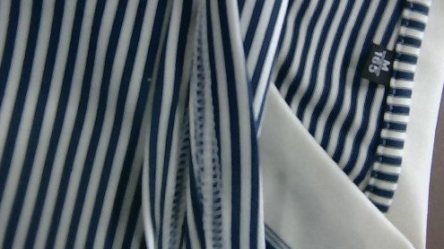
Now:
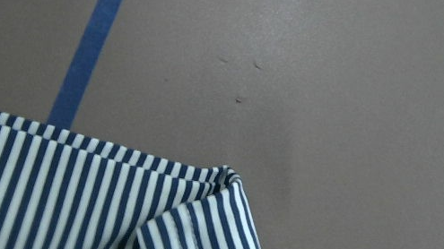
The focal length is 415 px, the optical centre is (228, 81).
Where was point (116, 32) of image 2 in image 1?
out of view
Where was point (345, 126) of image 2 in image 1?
out of view
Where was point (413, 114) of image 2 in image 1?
out of view
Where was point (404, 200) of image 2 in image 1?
out of view
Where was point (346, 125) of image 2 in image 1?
out of view
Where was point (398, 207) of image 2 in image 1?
out of view
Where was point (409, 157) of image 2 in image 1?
out of view
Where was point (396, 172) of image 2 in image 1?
out of view
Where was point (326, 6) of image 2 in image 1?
out of view
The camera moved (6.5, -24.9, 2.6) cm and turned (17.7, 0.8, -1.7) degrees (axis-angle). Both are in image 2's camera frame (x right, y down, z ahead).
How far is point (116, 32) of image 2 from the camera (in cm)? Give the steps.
In image 1: out of view, so can't triangulate
Depth by eye ~ 19.1 cm
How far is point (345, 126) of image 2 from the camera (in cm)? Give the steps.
In image 1: out of view, so can't triangulate
Depth by eye ~ 22.2 cm
